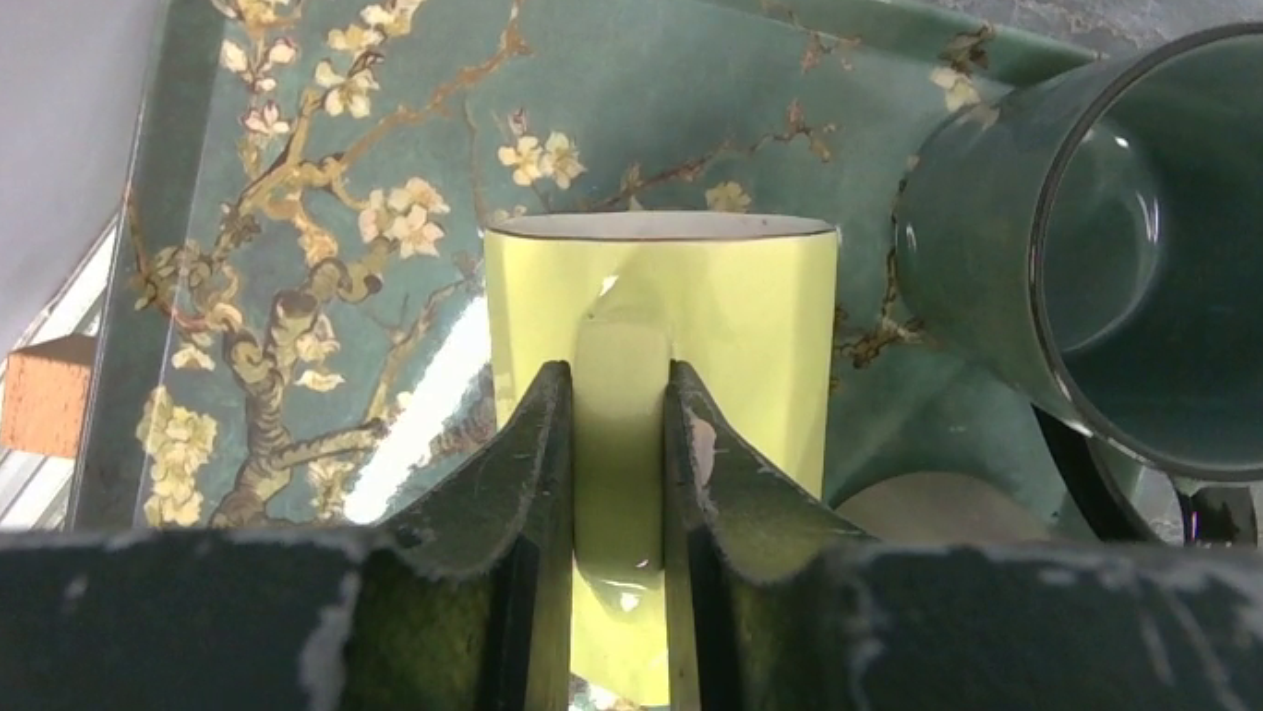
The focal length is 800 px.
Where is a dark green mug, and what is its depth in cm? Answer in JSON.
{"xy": [1149, 209], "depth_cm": 23.1}
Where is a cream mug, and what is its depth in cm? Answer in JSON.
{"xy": [637, 289], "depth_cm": 15.1}
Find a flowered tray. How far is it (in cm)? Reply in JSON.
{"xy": [453, 58], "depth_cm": 23.2}
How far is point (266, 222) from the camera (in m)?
0.237
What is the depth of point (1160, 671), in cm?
3.1
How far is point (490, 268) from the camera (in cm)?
17.9
